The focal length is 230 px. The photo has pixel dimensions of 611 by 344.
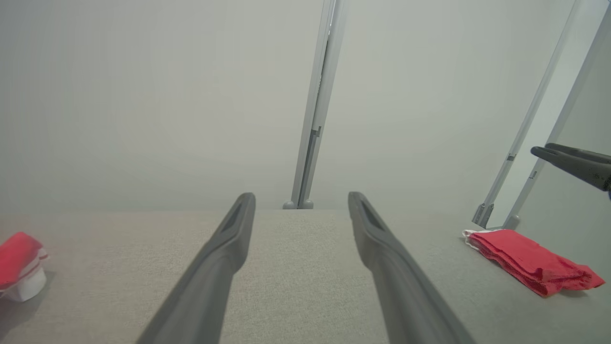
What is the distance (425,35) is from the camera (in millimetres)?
716

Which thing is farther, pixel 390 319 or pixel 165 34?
pixel 165 34

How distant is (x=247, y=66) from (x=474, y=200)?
1.160 m

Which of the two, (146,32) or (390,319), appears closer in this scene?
(390,319)

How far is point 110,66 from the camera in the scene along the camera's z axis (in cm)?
49.6

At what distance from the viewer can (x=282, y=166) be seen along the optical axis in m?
0.737

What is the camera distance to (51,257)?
263mm

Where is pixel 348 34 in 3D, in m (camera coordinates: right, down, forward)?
(0.119, -0.413, 0.650)

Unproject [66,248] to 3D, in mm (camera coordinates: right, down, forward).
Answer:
(-299, 83, 280)

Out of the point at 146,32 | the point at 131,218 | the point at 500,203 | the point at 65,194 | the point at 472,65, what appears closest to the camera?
the point at 131,218

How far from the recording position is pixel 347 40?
0.656 meters

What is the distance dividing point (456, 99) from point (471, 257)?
2.190 feet

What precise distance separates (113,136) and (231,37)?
369 mm

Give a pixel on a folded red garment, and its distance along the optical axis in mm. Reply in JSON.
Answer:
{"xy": [530, 260], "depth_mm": 380}

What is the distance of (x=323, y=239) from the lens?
388 millimetres

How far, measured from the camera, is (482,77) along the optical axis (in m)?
0.845

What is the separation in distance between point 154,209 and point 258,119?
383mm

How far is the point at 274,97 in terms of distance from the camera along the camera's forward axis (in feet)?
2.119
